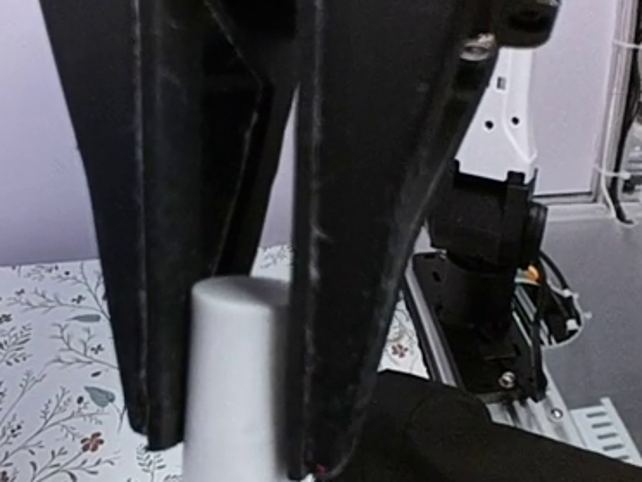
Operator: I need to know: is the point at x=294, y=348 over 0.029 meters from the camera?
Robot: yes
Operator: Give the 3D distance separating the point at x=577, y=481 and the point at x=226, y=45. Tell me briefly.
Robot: As the crow flies, the point at x=577, y=481 to the point at x=226, y=45 is 0.320 meters.
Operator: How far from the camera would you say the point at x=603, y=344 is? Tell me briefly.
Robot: Relative to the camera, the point at x=603, y=344 sits at a depth of 0.469 meters.
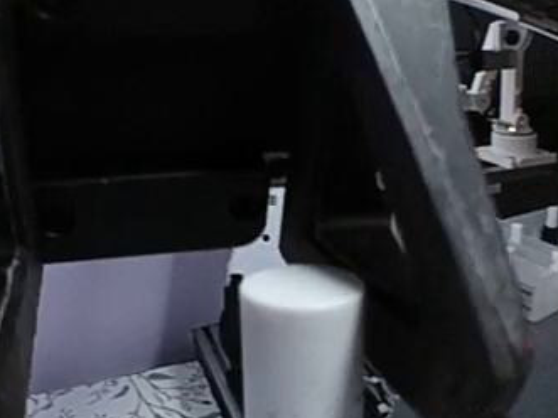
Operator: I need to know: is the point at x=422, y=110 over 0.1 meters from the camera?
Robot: no
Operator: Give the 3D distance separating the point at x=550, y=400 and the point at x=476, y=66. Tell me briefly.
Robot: As the crow flies, the point at x=550, y=400 to the point at x=476, y=66 is 0.437 meters.
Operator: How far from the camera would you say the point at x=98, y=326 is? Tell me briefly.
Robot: Relative to the camera, the point at x=98, y=326 sits at a depth of 0.648 meters.
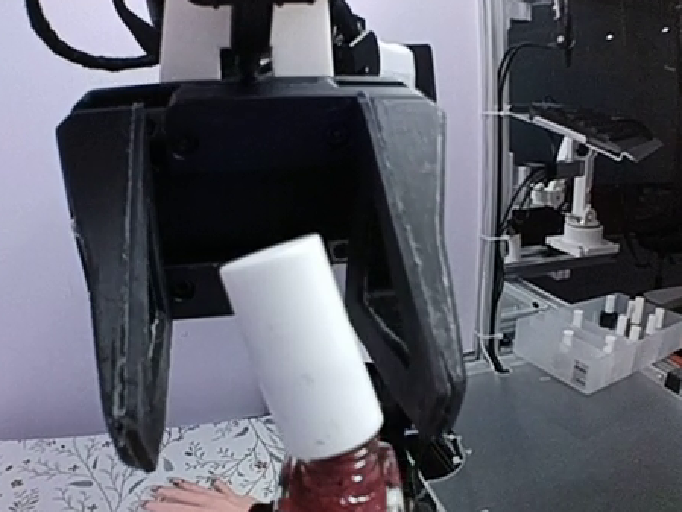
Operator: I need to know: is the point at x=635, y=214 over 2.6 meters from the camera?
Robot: yes
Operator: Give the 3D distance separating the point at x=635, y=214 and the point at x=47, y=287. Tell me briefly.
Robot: As the crow flies, the point at x=635, y=214 to the point at x=47, y=287 is 3.760 meters.
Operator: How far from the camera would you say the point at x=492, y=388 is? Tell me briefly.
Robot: Relative to the camera, the point at x=492, y=388 sits at a depth of 0.708 meters.
